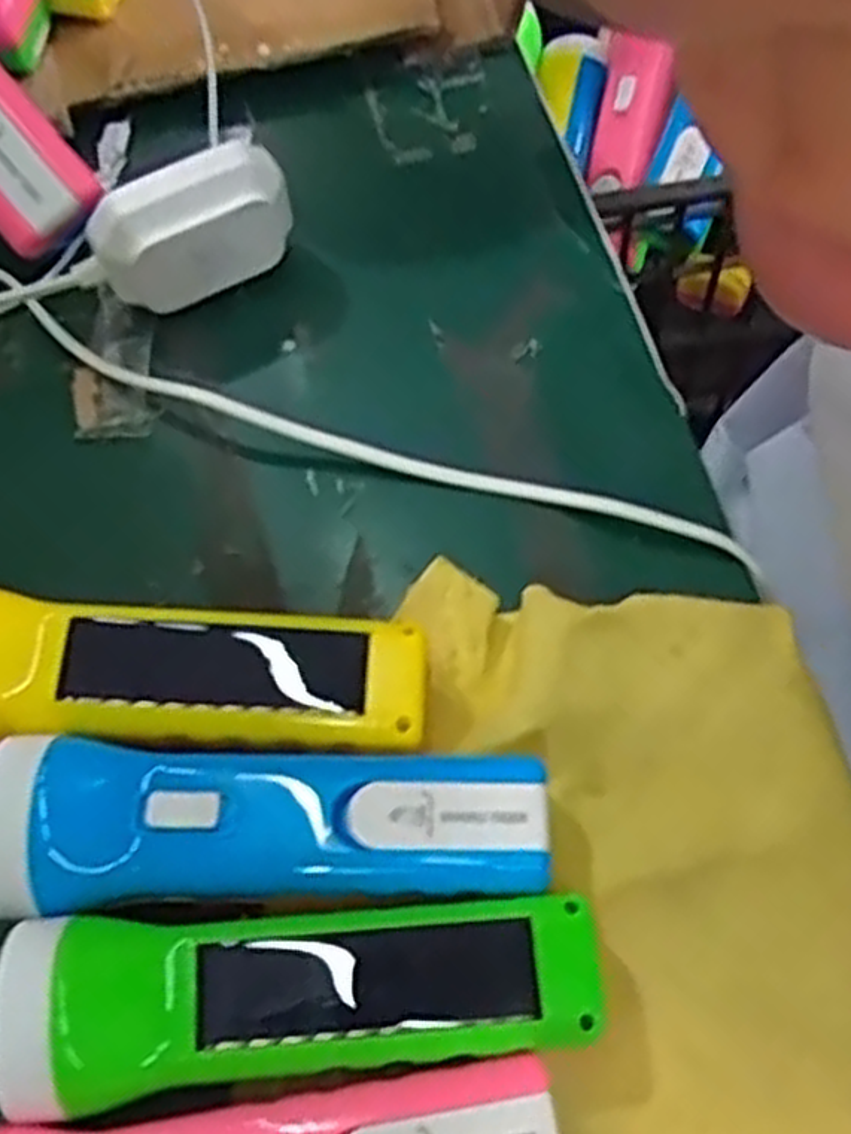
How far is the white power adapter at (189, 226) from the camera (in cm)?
41.4
